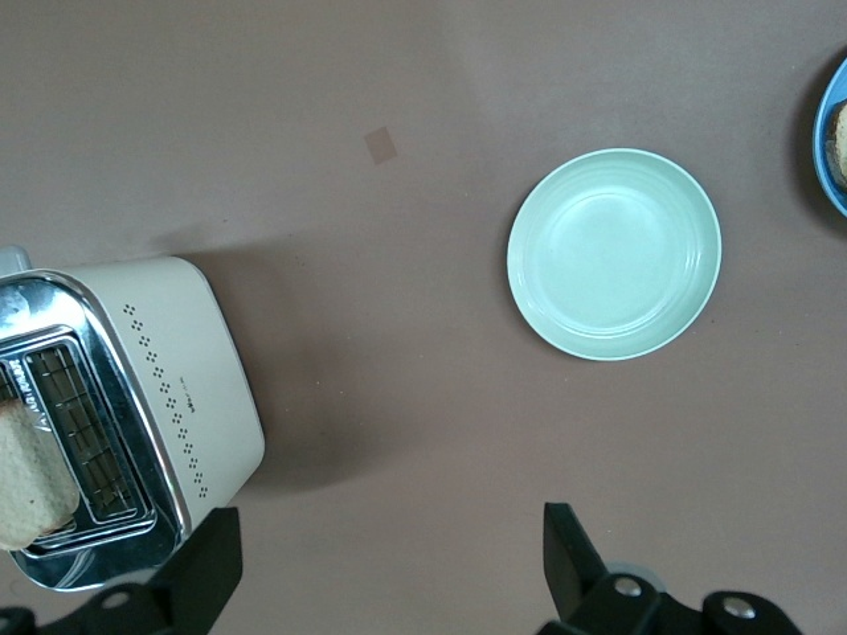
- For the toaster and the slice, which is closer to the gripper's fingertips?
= toaster
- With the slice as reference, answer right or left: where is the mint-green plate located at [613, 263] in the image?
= right
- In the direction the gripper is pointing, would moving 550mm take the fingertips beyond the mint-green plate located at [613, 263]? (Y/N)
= Y
